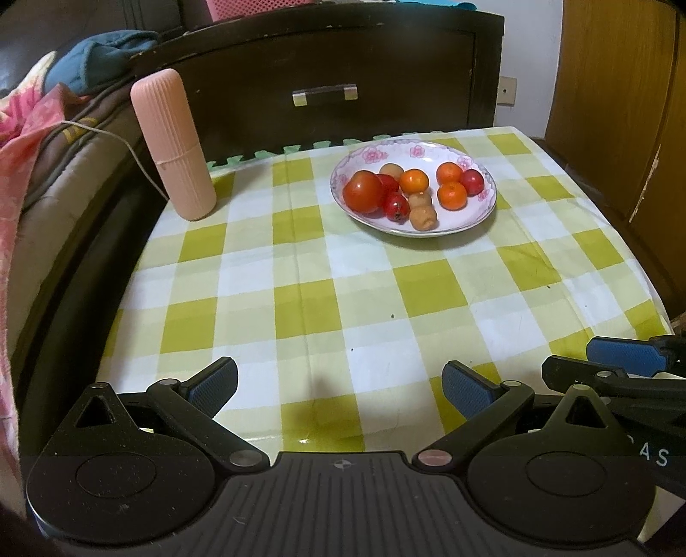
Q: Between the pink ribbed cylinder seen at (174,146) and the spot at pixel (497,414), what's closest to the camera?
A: The pink ribbed cylinder seen at (174,146) and the spot at pixel (497,414) differ in depth, and the closer of them is the spot at pixel (497,414).
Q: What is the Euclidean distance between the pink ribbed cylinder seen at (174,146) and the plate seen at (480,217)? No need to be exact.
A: The distance from the pink ribbed cylinder seen at (174,146) to the plate seen at (480,217) is 0.33 meters.
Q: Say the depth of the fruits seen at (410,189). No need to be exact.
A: The camera sees the fruits seen at (410,189) at a depth of 0.33 meters.
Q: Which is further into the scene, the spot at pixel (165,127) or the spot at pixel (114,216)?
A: Between the spot at pixel (165,127) and the spot at pixel (114,216), the greater distance from the camera belongs to the spot at pixel (114,216).
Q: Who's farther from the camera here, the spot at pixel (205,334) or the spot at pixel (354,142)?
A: Depth comparison of the spot at pixel (205,334) and the spot at pixel (354,142): the farther is the spot at pixel (354,142).
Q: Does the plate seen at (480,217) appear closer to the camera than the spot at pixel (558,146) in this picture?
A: yes
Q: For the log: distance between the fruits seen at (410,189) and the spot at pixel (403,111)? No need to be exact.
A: Measured point to point, the fruits seen at (410,189) and the spot at pixel (403,111) are 0.19 meters apart.
